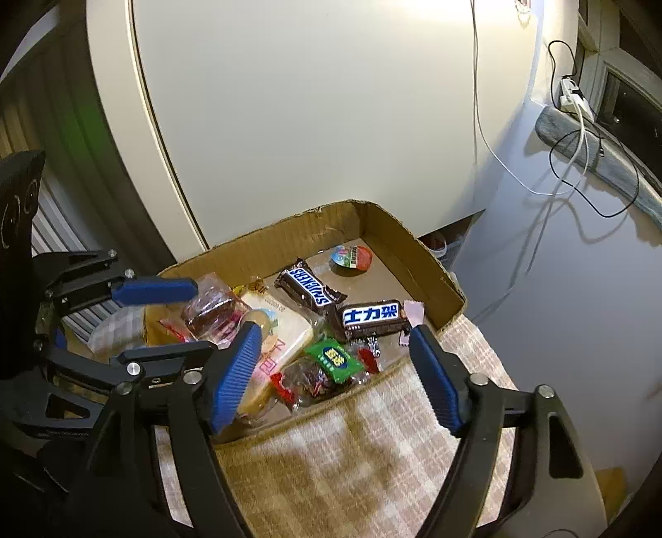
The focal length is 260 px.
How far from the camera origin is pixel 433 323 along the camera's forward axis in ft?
0.79

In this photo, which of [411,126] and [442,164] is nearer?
[411,126]

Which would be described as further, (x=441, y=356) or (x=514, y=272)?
(x=514, y=272)

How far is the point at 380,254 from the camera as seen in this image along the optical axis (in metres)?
0.29

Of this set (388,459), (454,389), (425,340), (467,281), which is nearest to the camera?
(454,389)

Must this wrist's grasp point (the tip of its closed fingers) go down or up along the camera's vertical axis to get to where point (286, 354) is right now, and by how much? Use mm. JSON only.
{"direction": "down", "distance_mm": 35}

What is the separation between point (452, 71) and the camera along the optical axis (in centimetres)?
24.7

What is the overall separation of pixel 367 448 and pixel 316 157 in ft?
0.98

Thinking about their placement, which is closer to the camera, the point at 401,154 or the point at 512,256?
the point at 401,154

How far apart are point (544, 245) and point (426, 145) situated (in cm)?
38.5

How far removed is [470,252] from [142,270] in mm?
825

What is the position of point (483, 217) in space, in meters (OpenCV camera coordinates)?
(0.407, -0.122, 0.595)

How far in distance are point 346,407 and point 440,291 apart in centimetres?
13.4

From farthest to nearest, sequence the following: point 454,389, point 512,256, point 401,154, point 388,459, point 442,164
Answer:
point 512,256 > point 442,164 > point 401,154 > point 388,459 > point 454,389

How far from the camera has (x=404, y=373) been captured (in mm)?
215

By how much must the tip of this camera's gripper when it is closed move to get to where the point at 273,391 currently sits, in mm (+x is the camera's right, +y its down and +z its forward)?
(-48, 65, 50)

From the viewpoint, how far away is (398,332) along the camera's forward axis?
23.1cm

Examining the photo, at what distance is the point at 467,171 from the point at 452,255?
0.35 metres

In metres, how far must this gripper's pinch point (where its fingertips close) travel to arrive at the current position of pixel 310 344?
0.08

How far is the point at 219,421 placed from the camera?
63mm

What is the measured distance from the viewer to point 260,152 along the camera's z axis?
23.8cm

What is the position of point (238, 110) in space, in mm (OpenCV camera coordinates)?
(-87, -140, 194)

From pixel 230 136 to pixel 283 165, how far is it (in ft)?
0.23

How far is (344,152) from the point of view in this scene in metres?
0.28

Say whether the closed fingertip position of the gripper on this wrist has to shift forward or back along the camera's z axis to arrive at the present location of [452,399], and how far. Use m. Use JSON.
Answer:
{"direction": "back", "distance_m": 0.064}

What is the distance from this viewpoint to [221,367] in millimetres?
80

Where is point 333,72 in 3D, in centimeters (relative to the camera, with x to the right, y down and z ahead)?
(0.1, -19.0, 20.4)
